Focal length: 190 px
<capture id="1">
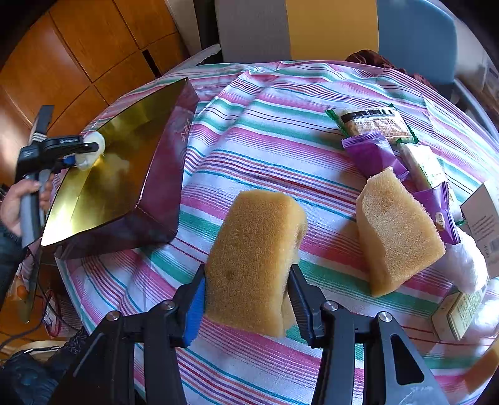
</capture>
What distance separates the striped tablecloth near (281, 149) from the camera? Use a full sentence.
The depth at the striped tablecloth near (281, 149) is 7.4 inches.
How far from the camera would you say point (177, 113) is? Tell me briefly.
Along the camera's viewing axis, point (177, 113) is 7.5 inches out.
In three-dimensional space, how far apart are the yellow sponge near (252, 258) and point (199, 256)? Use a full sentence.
A string stretched from the yellow sponge near (252, 258) to point (199, 256) would measure 2.7 inches.
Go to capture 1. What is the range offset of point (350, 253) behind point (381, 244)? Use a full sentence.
Taking point (381, 244) as the reference, point (350, 253) is farther away by 1.9 inches.
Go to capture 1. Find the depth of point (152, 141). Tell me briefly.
In camera coordinates, point (152, 141) has a depth of 10.3 inches.
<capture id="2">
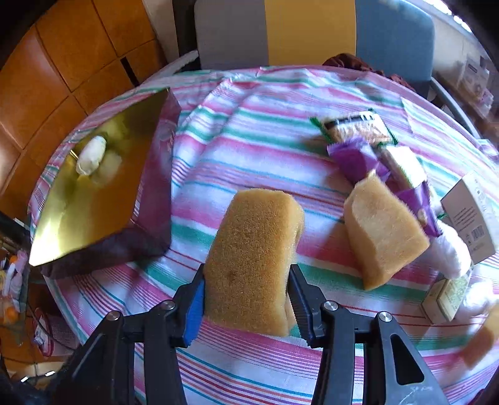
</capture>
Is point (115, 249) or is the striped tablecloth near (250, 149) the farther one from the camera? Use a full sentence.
Of point (115, 249) and the striped tablecloth near (250, 149), the more remote from the camera is the striped tablecloth near (250, 149).
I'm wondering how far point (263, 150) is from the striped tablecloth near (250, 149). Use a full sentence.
The distance of the striped tablecloth near (250, 149) from point (263, 150) is about 0.6 inches.
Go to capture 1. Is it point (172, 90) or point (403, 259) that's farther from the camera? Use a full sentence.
Checking point (172, 90) against point (403, 259), the farther from the camera turns out to be point (172, 90).
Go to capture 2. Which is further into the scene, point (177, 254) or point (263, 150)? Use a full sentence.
Of point (177, 254) and point (263, 150), the camera is farther from point (263, 150).
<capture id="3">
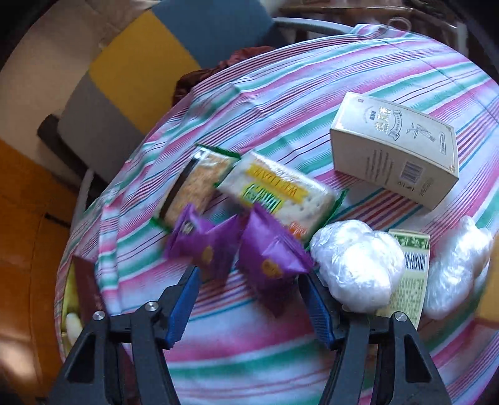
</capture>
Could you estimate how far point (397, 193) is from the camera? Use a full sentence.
From the viewpoint of this photo, point (397, 193) is 4.7 inches away.
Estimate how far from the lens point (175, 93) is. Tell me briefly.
Looking through the camera, point (175, 93) is about 17.2 inches away.
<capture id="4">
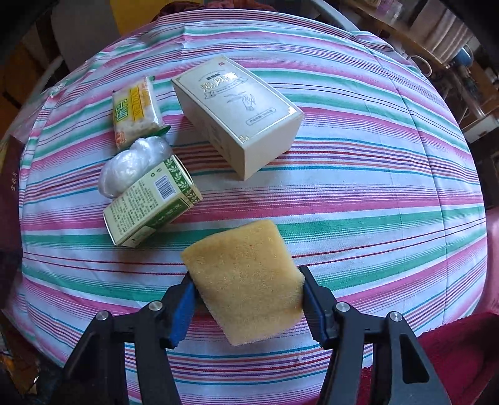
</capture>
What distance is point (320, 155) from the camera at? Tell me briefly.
The z-distance from the camera to point (320, 155) is 5.6 inches.
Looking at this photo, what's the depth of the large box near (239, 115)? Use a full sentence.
Relative to the camera, the large box near (239, 115) sits at a depth of 3.7 inches.
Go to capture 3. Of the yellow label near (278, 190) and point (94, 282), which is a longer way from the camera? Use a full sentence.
Depth comparison of the yellow label near (278, 190) and point (94, 282): the farther is point (94, 282).
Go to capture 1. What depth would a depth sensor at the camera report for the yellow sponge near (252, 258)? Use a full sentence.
The yellow sponge near (252, 258) is at a depth of 3.7 inches.
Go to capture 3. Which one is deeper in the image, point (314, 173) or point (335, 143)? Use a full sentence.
Of point (335, 143) and point (314, 173), the one farther from the camera is point (314, 173).
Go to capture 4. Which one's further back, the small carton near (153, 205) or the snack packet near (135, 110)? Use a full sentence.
For the small carton near (153, 205) versus the snack packet near (135, 110), the deeper object is the snack packet.
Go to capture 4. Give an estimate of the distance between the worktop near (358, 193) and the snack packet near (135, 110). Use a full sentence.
Taking depth into account, the worktop near (358, 193) and the snack packet near (135, 110) are 8.1 inches apart.
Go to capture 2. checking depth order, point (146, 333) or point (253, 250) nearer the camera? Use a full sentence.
Between point (146, 333) and point (253, 250), the one closer to the camera is point (146, 333).
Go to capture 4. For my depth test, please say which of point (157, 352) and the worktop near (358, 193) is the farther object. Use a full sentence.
In terms of distance to the camera, between point (157, 352) and the worktop near (358, 193) the larger belongs to the worktop near (358, 193).
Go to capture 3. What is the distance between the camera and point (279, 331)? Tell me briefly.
The camera is separated from point (279, 331) by 4.8 inches.
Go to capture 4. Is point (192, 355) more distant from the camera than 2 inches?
yes
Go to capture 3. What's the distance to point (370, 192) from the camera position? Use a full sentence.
The distance from the camera to point (370, 192) comes out to 5.1 inches.
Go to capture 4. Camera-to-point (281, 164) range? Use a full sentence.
Relative to the camera, point (281, 164) sits at a depth of 5.5 inches.
